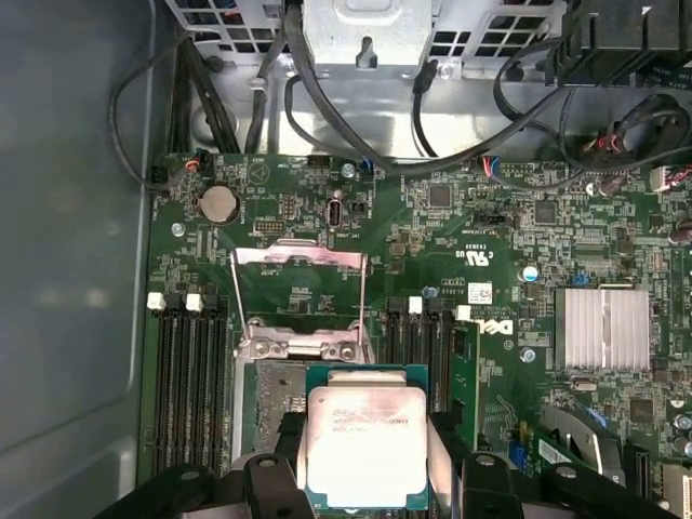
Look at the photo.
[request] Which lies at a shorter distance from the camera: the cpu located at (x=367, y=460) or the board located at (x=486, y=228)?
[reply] The cpu is closest.
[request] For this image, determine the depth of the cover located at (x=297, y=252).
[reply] About 0.236 metres from the camera.
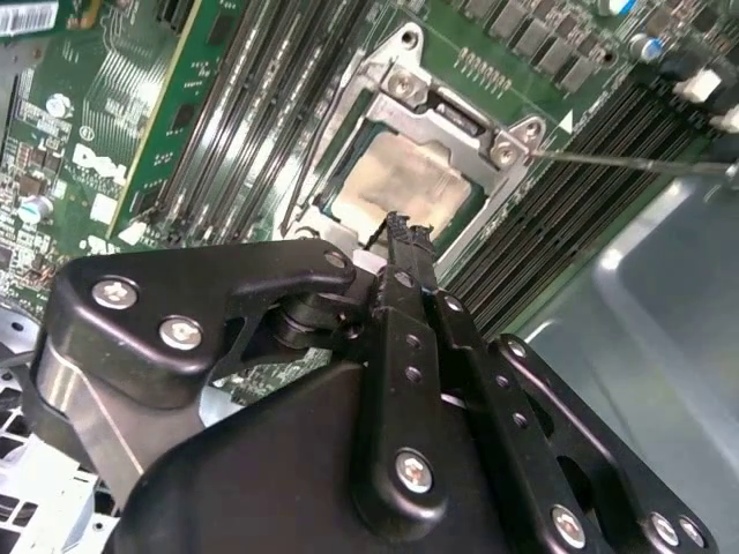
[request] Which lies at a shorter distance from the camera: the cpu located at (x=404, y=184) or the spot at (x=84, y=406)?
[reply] The spot at (x=84, y=406) is closest.
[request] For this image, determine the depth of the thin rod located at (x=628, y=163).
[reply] About 0.174 metres from the camera.
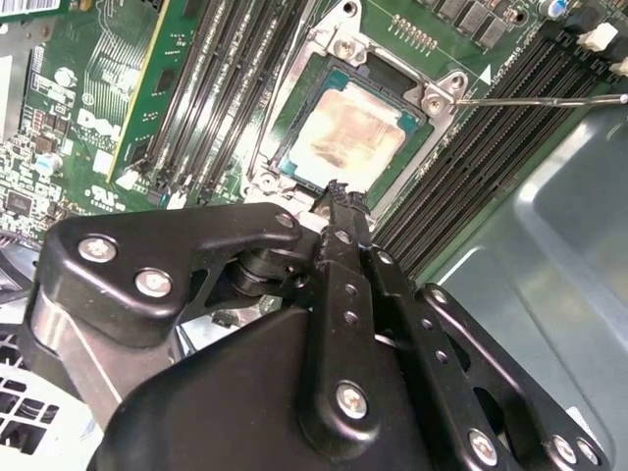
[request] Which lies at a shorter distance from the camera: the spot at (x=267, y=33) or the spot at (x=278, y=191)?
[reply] The spot at (x=267, y=33) is closest.
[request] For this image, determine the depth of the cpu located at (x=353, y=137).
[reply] About 0.175 metres from the camera.
